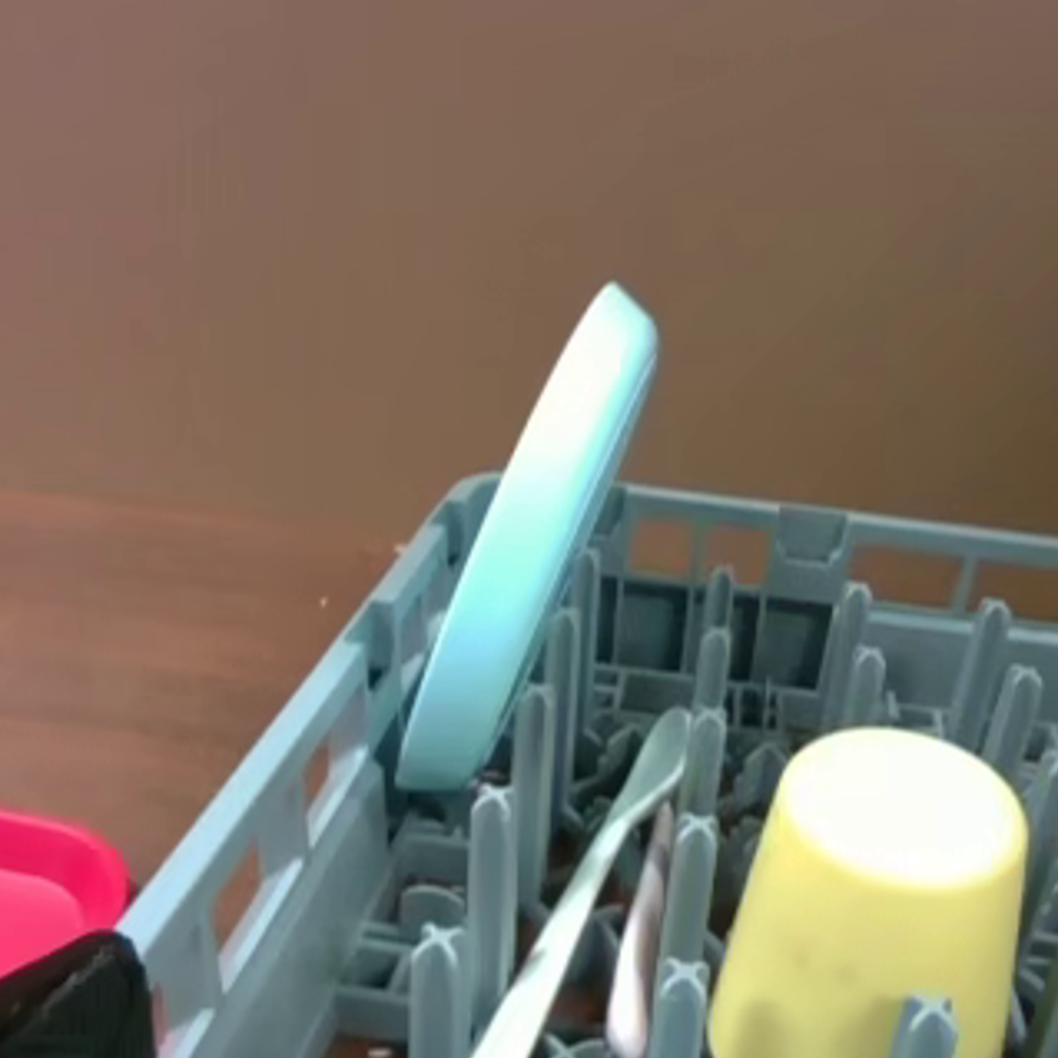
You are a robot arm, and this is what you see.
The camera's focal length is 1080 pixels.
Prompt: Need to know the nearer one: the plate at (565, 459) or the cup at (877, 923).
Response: the cup

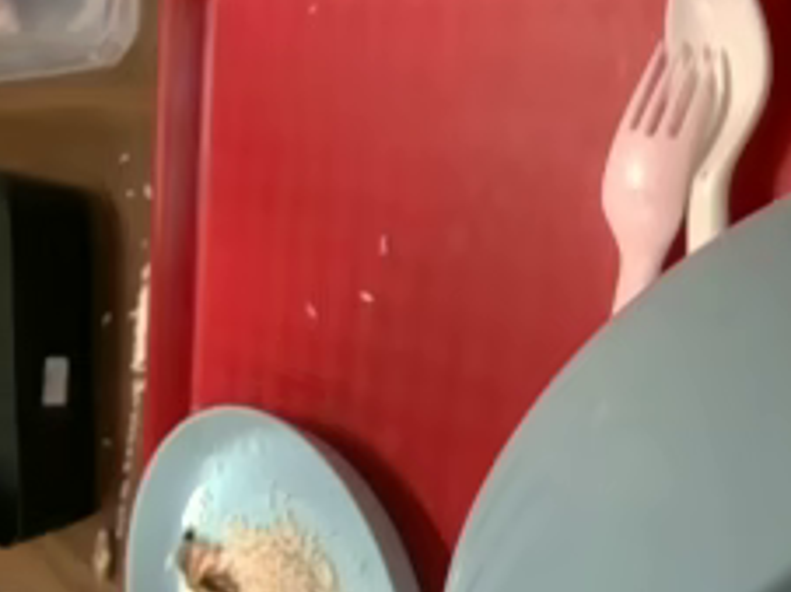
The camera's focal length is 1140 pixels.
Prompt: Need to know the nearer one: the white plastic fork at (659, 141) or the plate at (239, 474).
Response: the white plastic fork

